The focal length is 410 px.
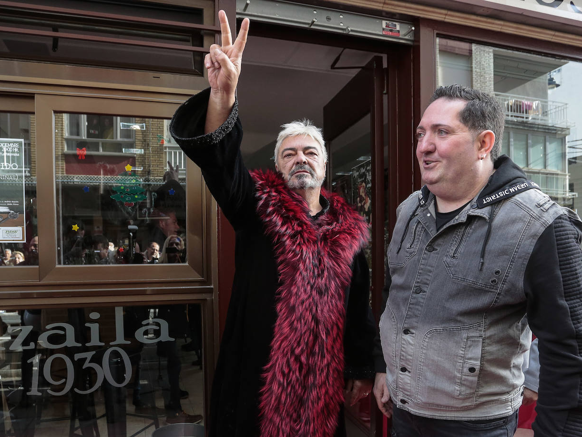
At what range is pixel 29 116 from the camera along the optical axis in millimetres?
2176

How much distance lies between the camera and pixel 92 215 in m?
2.31

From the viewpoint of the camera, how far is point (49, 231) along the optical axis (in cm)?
218

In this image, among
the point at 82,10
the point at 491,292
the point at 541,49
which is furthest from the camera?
the point at 541,49

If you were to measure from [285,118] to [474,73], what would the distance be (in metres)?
3.08

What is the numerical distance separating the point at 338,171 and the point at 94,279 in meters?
2.58

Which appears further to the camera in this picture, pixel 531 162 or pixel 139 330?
pixel 531 162

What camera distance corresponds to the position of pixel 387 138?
2982mm

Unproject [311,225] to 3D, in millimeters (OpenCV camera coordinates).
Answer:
(96, 35, 1931)

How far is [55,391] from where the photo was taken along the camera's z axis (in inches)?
86.2

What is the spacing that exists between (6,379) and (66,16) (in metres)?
1.95

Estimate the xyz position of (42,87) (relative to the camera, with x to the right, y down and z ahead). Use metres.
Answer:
(-1.33, -0.70, 2.14)

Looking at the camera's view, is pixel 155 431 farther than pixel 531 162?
No

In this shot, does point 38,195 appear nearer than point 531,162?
Yes

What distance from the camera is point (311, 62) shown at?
11.9ft

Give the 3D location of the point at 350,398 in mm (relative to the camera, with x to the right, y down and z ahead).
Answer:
(307, 936, 2139)

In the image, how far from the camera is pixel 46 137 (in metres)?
2.19

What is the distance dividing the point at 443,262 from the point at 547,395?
1.69ft

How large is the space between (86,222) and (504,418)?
219 centimetres

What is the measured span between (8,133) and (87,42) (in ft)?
2.13

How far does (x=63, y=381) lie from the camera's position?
2.19m

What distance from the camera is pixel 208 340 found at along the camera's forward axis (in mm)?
2356

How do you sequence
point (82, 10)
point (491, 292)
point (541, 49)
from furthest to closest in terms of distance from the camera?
point (541, 49)
point (82, 10)
point (491, 292)
